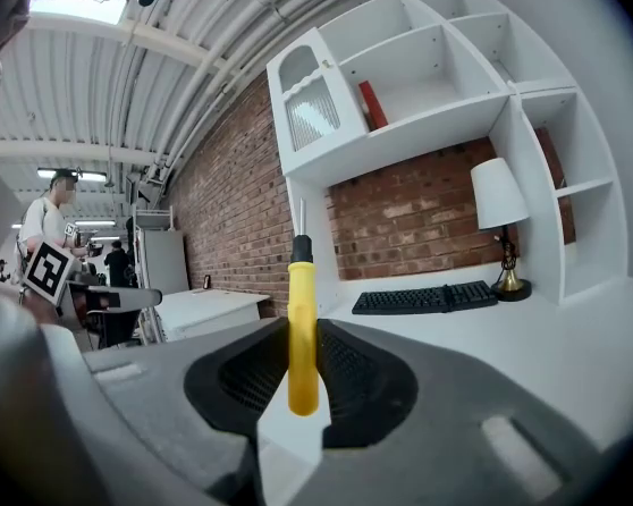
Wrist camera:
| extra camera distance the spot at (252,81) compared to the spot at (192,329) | 0.352 meters |
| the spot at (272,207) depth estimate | 1.019 meters |
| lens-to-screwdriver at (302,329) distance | 0.108 meters |
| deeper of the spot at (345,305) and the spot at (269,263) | the spot at (269,263) |
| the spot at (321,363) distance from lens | 0.103 meters |
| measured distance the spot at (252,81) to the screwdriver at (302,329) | 1.889 meters |
